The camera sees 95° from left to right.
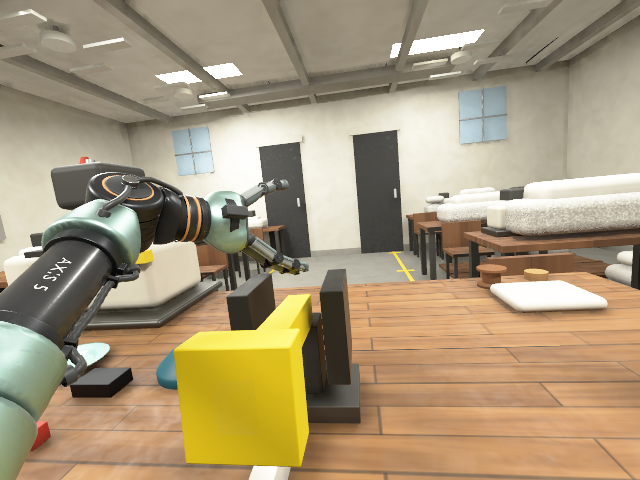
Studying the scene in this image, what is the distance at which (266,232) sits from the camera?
5.864 meters

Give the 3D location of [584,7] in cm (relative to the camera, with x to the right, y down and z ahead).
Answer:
(301.9, -265.3, 332.0)

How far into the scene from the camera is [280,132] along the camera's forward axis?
553.0cm

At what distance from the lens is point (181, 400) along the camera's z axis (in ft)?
0.795

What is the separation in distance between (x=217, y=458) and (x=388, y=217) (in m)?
5.459

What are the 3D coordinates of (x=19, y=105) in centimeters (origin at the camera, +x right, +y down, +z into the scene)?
(-414.4, -185.5, 401.2)

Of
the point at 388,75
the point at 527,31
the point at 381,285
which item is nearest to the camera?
the point at 381,285

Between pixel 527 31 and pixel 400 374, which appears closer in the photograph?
pixel 400 374

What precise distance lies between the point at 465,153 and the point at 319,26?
3.370 m

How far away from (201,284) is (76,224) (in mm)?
1107

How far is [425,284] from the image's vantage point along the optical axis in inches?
42.93

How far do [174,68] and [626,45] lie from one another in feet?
19.405

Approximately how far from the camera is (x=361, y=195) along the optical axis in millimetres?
5489

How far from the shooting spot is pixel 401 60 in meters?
3.956

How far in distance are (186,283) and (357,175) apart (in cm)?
466.0

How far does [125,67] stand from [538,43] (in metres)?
5.591

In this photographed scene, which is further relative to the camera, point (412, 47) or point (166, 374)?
point (412, 47)

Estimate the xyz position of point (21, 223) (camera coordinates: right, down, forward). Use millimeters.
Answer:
(-4032, -223, 3930)

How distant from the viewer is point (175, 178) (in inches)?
233.39

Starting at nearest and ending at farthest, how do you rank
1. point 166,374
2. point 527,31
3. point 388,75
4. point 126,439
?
point 126,439 < point 166,374 < point 527,31 < point 388,75

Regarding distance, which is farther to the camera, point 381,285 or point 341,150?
point 341,150

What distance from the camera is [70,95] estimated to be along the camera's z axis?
434.6 centimetres

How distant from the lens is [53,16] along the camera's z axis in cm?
265.6
